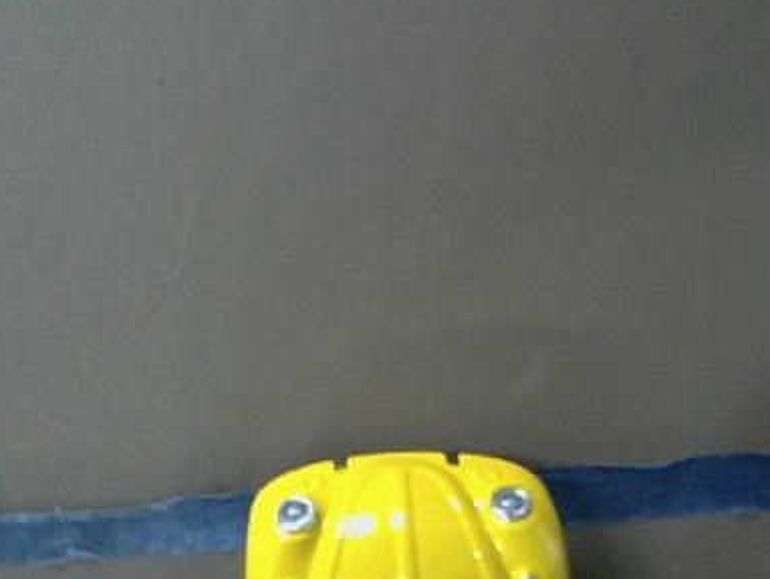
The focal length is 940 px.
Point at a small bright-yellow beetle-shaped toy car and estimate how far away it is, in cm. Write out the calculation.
Location: (398, 551)
Endpoints: (248, 551), (563, 551)
Apparent span = 563 - 248 = 315 px
True span ≈ 4.6 cm
Depth = focal length · true span / apparent span = 940 · 4.6 / 315 = 13.7 cm
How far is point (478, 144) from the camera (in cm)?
15.3
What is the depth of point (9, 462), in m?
0.156
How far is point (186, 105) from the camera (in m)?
0.154
